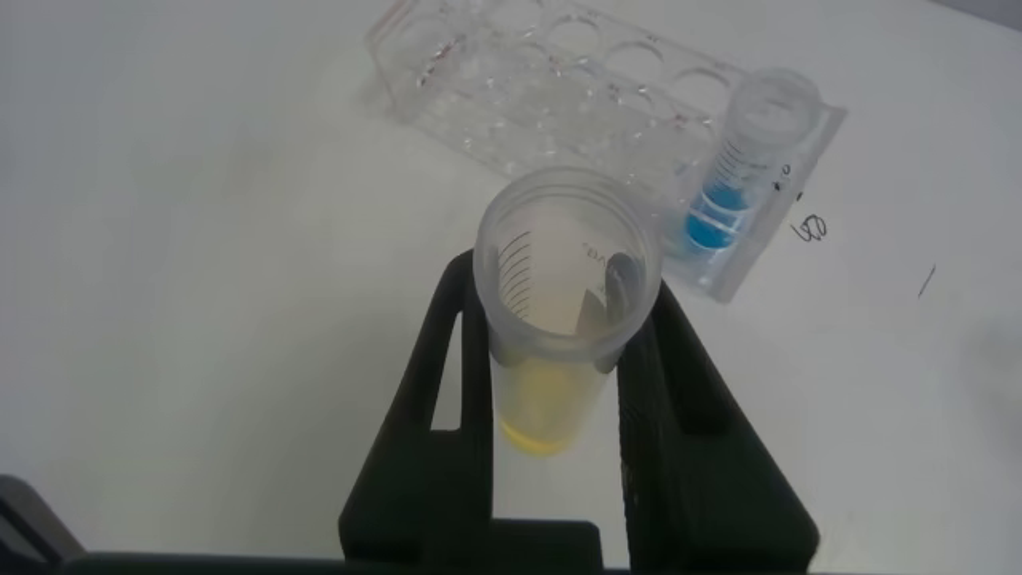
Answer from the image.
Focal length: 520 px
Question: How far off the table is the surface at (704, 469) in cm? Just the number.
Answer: 20.2

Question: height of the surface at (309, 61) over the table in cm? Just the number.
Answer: 0.0

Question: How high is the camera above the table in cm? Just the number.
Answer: 28.3

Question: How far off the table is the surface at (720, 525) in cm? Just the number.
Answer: 20.7

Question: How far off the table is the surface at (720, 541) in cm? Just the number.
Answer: 20.9

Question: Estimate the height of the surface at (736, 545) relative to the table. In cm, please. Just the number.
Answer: 20.9

